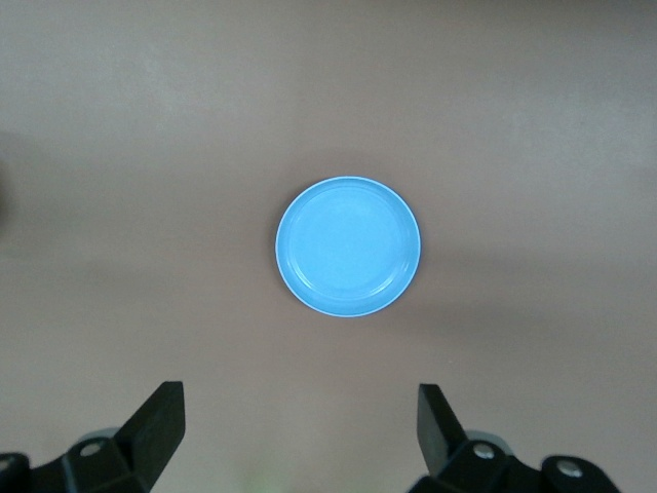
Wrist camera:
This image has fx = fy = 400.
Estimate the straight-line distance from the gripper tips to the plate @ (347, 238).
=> Approximately 40.3 cm
